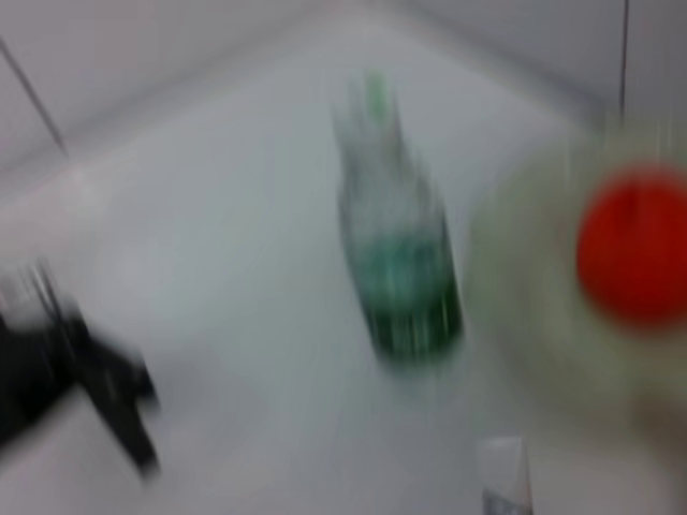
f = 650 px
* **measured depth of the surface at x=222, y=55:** 76.8 cm.
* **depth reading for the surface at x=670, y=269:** 37.7 cm.
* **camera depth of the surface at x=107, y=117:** 74.3 cm.
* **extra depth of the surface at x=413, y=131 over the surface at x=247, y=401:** 20.4 cm.
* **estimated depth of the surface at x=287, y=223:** 60.7 cm.
